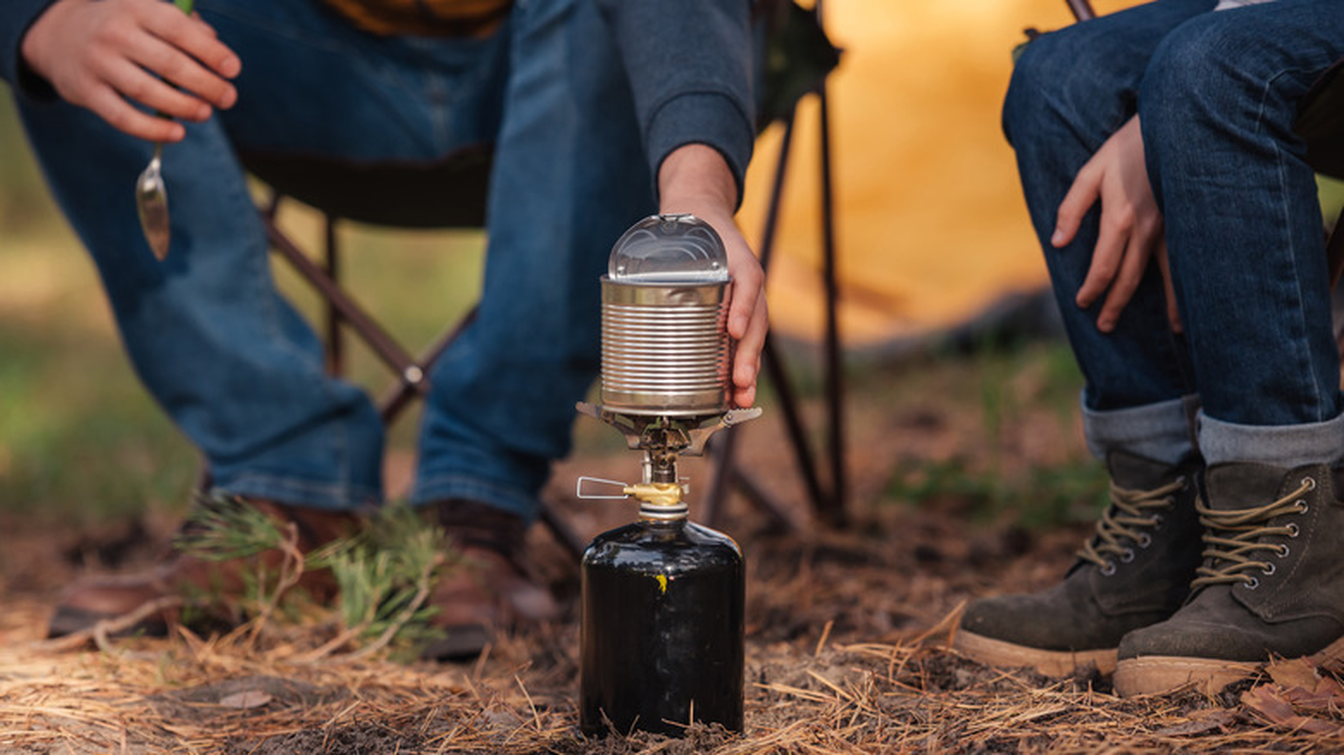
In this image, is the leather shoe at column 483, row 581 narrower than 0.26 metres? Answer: Yes
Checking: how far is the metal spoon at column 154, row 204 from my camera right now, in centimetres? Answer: 152.8 centimetres
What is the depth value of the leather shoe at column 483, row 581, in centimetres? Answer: 162.2 centimetres
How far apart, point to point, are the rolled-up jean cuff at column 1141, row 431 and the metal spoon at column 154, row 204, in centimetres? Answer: 76.5 centimetres
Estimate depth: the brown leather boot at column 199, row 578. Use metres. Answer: 1.626 metres
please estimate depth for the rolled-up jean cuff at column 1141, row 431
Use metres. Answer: 1.448 metres
